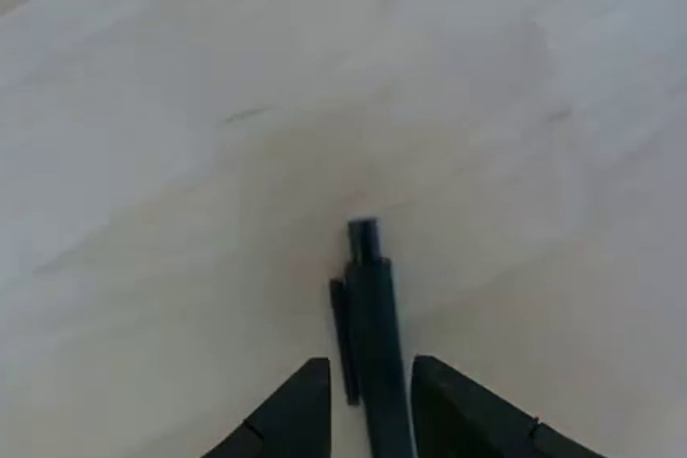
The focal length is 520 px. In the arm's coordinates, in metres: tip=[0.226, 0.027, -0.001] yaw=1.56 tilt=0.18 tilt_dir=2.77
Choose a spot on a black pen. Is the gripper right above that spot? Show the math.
Black pen: pixel (362, 275)
Spot straight below the gripper: (363, 374)
Error right in the picture ≈ 0.000 m
Error up in the picture ≈ 0.022 m
Picture right, in the arm's axes = (cos(yaw), sin(yaw)) = (cos(1.56), sin(1.56)) = (0.011, 1.000)
Picture up, in the arm's axes = (-sin(yaw), cos(yaw)) = (-1.000, 0.011)
Move = error right × picture right + error up × picture up = 0.000 × (0.011, 1.000) + 0.022 × (-1.000, 0.011) = (-0.022, 0.000) m
Goal = tip + move = (0.226, 0.027) + (-0.022, 0.000) = (0.204, 0.027) m
Length of the move = √((-0.022)² + 0.000²) = 0.022 m
Lined up (within 0.02 m)? 0.022 ≥ 0.02, so no
